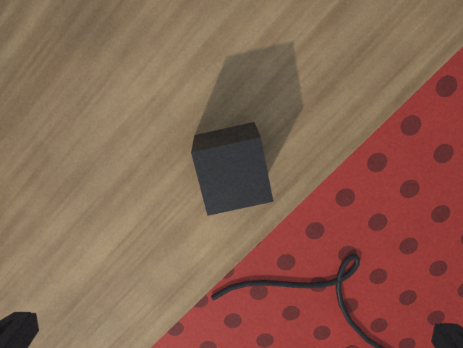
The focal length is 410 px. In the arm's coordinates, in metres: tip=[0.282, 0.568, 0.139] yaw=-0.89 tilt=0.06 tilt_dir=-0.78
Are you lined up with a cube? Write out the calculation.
Cube: at (231, 168)
Going straight down, the gripper lands at: (224, 173)
Gap right in the image ~ 0.005 m
Gap up in the image ~ 0.003 m
Image right, in the arm's axes = (cos(yaw), sin(yaw)) = (cos(-0.89), sin(-0.89)) = (0.629, -0.777)
Image up, in the arm's axes = (-sin(yaw), cos(yaw)) = (0.777, 0.629)
Move = gap right * image right + gap up * image up = 0.005 * (0.629, -0.777) + 0.003 * (0.777, 0.629) = (0.005, -0.002) m
Goal = tip + move = (0.282, 0.568) + (0.005, -0.002) = (0.287, 0.566) m
Distance to move = sqrt(0.005**2 + (-0.002)**2) = 0.005 m
Lined up (within 0.02 m)? 0.005 < 0.02, so yes
